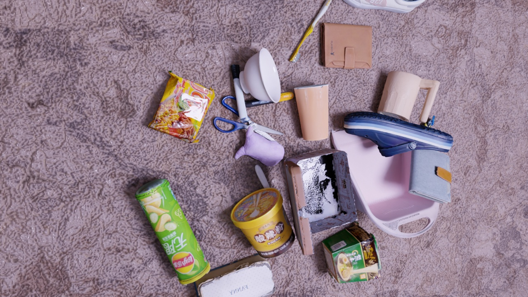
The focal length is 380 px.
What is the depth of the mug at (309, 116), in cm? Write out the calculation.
Edge pixels: (311, 85), (316, 140)
Physical size across the line of sight: about 12.6 cm
Size in pixels = sqrt((316 - 311)^2 + (140 - 85)^2) = 55 px
Distance = focal length * physical size / size in pixels = 380 * 12.6 / 55 = 87.1 cm
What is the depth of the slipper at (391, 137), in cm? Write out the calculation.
Edge pixels: (344, 119), (450, 148)
Physical size across the line of sight: about 26.3 cm
Size in pixels = sqrt((450 - 344)^2 + (148 - 119)^2) = 110 px
Distance = focal length * physical size / size in pixels = 380 * 26.3 / 110 = 90.9 cm
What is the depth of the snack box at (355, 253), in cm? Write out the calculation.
Edge pixels: (353, 223), (365, 280)
Physical size across the line of sight: about 14.1 cm
Size in pixels = sqrt((365 - 353)^2 + (280 - 223)^2) = 58 px
Distance = focal length * physical size / size in pixels = 380 * 14.1 / 58 = 92.4 cm
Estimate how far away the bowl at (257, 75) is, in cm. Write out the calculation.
Edge pixels: (262, 48), (262, 100)
Physical size across the line of sight: about 11.4 cm
Size in pixels = 100 - 48 = 52 px
Distance = focal length * physical size / size in pixels = 380 * 11.4 / 52 = 83.3 cm
